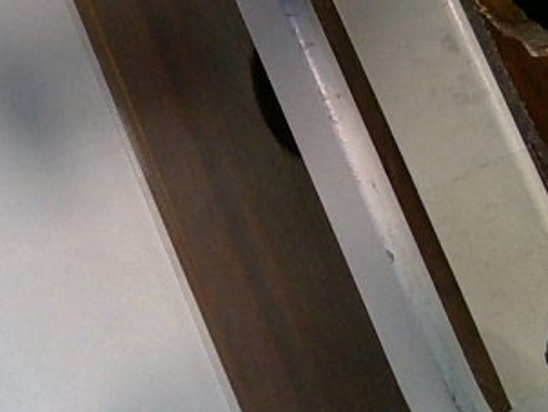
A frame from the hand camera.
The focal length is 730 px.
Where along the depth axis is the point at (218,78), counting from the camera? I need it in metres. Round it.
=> around 0.23 metres
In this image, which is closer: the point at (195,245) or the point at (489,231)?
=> the point at (489,231)
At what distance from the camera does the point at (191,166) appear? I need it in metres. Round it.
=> around 0.26 metres
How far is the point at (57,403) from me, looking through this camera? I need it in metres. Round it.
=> around 0.26 metres
